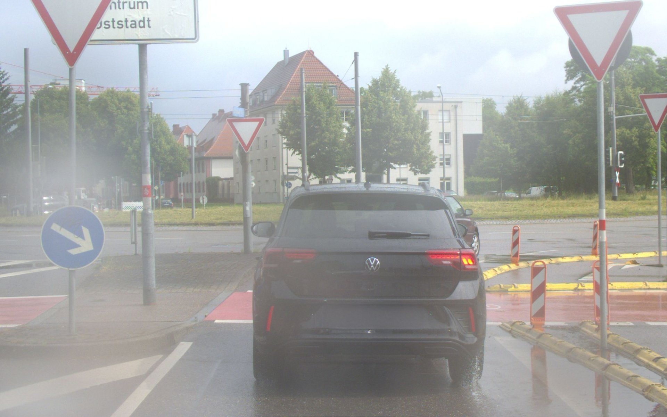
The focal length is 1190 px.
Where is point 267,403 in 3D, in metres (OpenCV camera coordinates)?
(-0.45, 1.39, 8.35)

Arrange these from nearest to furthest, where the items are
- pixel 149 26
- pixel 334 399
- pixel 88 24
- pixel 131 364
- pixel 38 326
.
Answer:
1. pixel 334 399
2. pixel 131 364
3. pixel 88 24
4. pixel 38 326
5. pixel 149 26

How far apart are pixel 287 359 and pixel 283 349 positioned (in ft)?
0.25

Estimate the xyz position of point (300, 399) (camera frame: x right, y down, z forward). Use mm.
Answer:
(-215, 1359, 8350)

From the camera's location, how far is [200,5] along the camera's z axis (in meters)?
15.2

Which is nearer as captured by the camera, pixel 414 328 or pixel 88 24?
pixel 414 328

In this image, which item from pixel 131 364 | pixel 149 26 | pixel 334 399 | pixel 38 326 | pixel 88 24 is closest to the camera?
pixel 334 399

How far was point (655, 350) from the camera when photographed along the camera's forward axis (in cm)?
1126

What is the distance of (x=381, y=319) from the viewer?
844 centimetres

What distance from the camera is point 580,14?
11156mm

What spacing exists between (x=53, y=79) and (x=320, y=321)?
7.88m

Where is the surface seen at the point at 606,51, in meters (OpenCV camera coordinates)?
(2.56, -1.41, 11.07)

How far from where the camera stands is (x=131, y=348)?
10719mm

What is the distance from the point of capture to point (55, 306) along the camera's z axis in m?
16.0

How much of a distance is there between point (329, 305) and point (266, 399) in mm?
789

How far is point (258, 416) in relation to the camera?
326 inches

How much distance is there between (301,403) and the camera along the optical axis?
27.3 ft

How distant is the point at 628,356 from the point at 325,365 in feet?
9.60

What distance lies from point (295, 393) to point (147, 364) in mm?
2232

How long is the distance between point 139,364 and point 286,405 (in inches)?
91.2

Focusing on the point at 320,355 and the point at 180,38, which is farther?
the point at 180,38

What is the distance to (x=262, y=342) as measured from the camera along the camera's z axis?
843 cm
